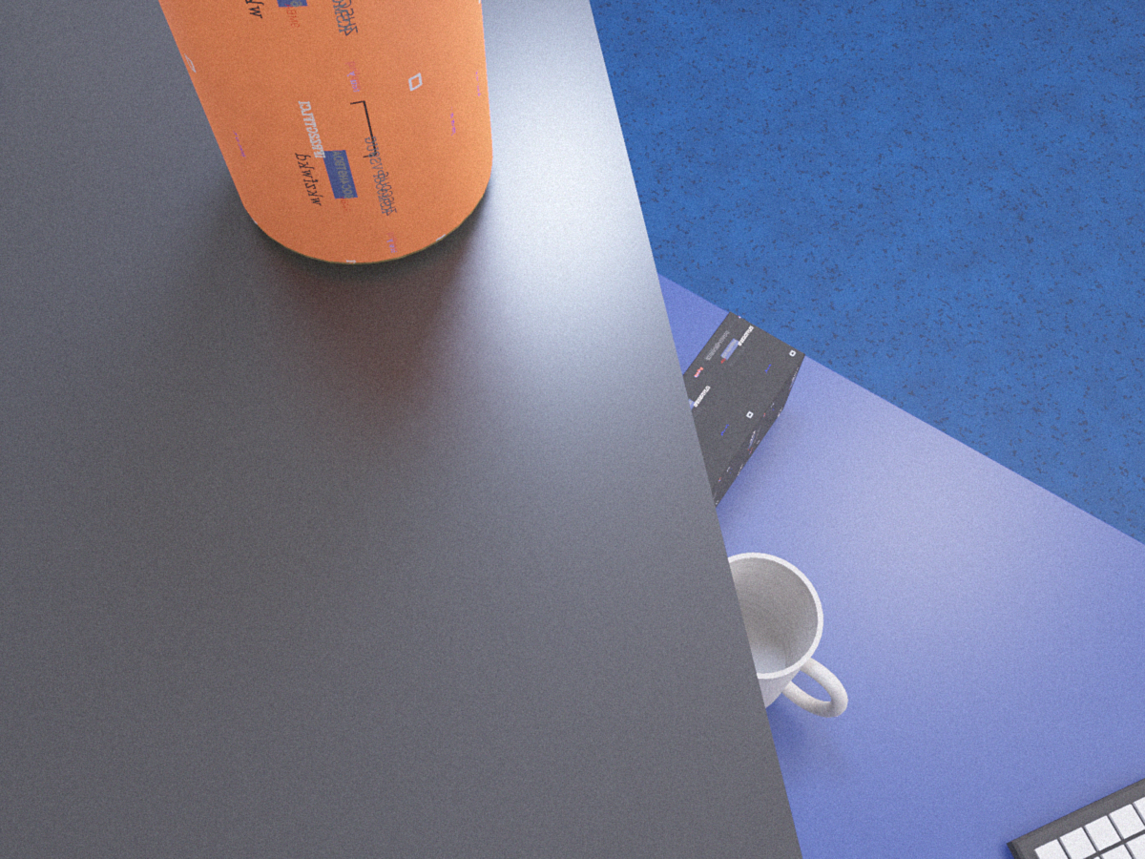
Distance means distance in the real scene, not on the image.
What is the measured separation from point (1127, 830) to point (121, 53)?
2.365ft

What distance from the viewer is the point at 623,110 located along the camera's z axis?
188.3 cm

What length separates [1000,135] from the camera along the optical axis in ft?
6.128

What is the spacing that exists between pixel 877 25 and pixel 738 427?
1495 millimetres

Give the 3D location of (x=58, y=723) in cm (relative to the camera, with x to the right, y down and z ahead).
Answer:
(-11.7, 6.7, 24.8)

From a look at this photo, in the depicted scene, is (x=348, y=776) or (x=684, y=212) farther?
(x=684, y=212)

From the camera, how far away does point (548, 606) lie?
0.262 meters

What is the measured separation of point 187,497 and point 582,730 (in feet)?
0.374

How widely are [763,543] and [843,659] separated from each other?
99 mm

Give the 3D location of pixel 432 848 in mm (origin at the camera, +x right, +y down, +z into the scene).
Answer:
(-30, 91, 237)

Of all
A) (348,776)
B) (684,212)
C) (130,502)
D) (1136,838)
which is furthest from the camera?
(684,212)

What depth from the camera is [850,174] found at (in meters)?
1.827

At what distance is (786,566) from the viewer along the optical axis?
2.229ft

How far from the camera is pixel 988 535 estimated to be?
80.8cm

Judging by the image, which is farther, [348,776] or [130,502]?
[130,502]

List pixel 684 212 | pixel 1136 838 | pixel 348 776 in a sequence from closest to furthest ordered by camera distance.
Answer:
pixel 348 776 → pixel 1136 838 → pixel 684 212

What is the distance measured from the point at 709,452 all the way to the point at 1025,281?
1.204 m

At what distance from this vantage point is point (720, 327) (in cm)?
78.4

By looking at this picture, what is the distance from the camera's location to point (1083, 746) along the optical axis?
741 mm

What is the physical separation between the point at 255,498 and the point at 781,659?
0.557 meters

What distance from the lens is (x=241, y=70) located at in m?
0.237

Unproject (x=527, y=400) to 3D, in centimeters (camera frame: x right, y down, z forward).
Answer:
(-1.2, -0.8, 28.6)
